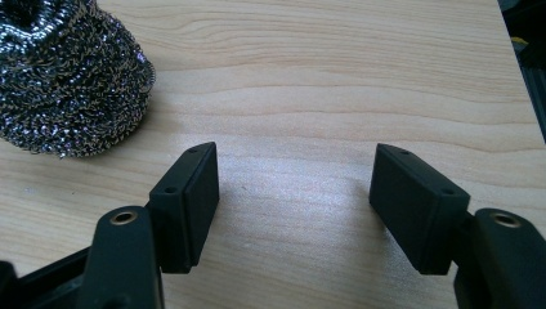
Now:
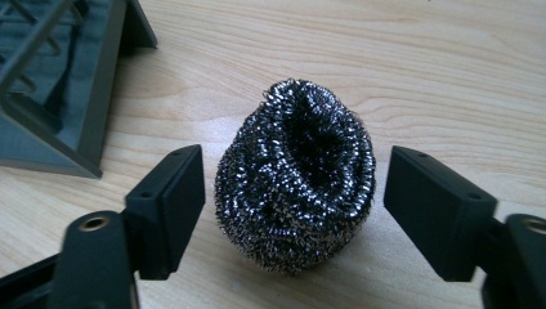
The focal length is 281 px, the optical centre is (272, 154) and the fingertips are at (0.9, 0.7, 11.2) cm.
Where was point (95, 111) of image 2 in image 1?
out of view
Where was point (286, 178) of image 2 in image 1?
out of view
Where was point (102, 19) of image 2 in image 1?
out of view
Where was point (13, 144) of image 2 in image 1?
out of view
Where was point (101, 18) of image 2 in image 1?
out of view
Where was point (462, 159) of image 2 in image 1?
[272, 58]
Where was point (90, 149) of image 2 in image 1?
out of view
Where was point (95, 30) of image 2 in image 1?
out of view
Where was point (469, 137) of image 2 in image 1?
[279, 41]
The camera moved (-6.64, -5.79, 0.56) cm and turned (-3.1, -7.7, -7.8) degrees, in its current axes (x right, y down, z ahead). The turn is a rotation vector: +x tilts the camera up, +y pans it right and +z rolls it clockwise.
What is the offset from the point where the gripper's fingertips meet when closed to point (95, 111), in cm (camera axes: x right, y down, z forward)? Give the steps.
In image 1: out of view, so can't triangulate
Depth by eye ≈ 13.5 cm
Right of the camera = (x - centre x) × depth / focal length = (95 - 272) × 13.5 / 281 = -8.5 cm
Down from the camera = (y - centre y) × depth / focal length = (111 - 154) × 13.5 / 281 = -2.1 cm
Offset = (right, down, depth) - fingertips = (-8.5, -2.1, 13.5) - (0.9, 0.7, 11.2) = (-9.4, -2.8, 2.3) cm
Between the fingers? no
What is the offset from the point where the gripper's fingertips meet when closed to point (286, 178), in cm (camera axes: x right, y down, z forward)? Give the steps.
In image 1: out of view, so can't triangulate
Depth by eye ≈ 7.5 cm
Right of the camera = (x - centre x) × depth / focal length = (286 - 272) × 7.5 / 281 = 0.4 cm
Down from the camera = (y - centre y) × depth / focal length = (178 - 154) × 7.5 / 281 = 0.6 cm
Offset = (right, down, depth) - fingertips = (0.4, 0.6, 7.5) - (0.9, 0.7, 11.2) = (-0.5, -0.1, -3.7) cm
Between the fingers? maybe
